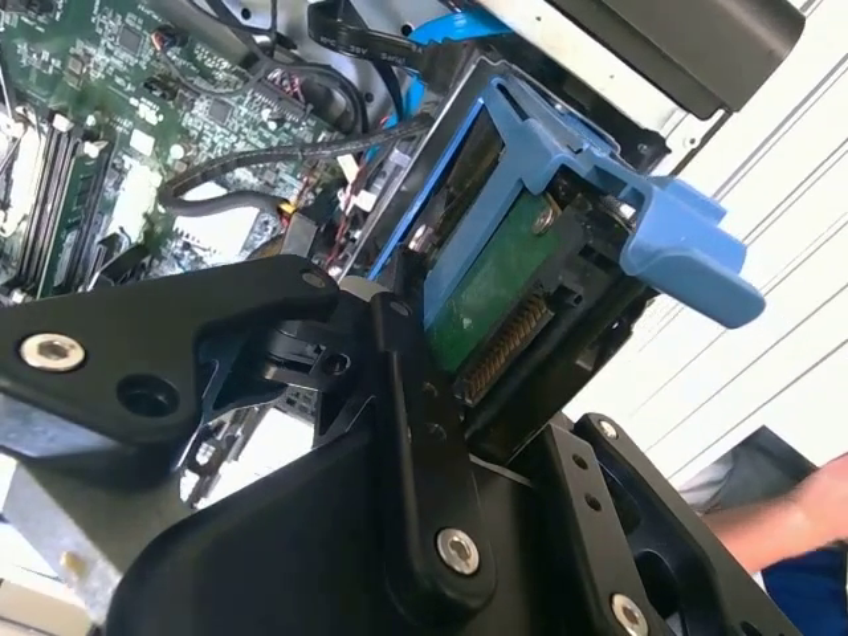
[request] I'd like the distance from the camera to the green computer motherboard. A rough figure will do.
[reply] ~33 cm.
